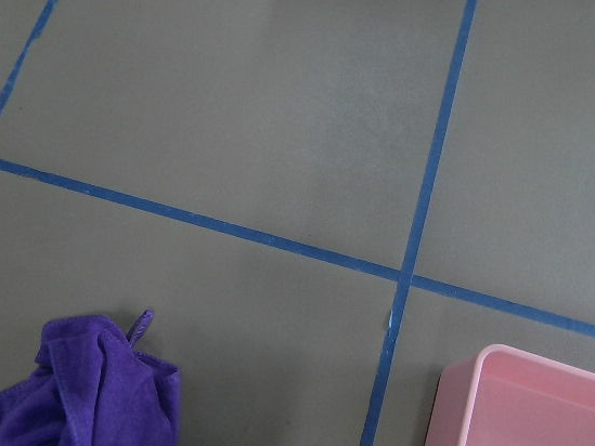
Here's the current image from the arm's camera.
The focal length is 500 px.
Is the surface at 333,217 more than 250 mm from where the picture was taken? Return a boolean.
true
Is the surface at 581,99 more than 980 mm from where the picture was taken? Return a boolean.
false
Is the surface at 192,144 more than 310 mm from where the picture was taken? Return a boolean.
true
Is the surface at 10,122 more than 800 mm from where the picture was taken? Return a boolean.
false
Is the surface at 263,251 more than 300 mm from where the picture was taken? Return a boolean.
true
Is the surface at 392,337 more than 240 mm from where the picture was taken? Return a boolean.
true
